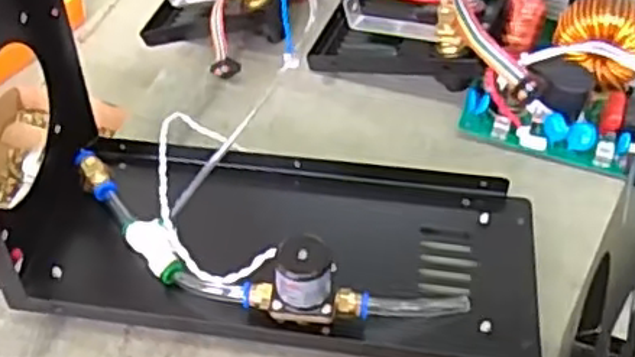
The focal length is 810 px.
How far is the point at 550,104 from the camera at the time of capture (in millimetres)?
540

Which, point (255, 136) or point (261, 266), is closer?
point (261, 266)

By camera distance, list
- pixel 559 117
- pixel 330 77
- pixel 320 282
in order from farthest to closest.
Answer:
pixel 330 77, pixel 559 117, pixel 320 282

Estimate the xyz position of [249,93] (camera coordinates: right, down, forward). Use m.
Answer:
(-0.049, -0.061, 0.581)

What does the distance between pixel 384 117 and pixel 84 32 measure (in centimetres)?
32.7

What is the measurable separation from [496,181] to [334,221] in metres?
0.103

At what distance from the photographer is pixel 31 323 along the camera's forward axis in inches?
17.82

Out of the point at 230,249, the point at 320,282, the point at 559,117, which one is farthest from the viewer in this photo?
the point at 559,117

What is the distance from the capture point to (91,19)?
0.749 metres

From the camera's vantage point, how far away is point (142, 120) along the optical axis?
56.4 centimetres

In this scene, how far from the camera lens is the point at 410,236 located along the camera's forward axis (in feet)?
1.606

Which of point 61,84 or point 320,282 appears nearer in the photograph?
point 320,282

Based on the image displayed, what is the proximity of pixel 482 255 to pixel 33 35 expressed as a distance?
282 mm

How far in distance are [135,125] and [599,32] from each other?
0.320 meters

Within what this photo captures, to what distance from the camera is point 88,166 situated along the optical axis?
0.488 m

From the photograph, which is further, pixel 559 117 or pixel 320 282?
pixel 559 117

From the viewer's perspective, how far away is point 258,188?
19.40 inches

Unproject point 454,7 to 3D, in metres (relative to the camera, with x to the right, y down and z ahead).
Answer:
(0.092, -0.114, 0.545)

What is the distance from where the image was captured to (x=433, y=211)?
19.70 inches

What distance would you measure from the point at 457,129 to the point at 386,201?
0.286ft

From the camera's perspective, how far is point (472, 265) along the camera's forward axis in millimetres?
473

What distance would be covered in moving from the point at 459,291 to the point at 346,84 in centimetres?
19.3

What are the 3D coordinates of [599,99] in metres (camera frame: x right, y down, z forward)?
(0.181, -0.051, 0.531)
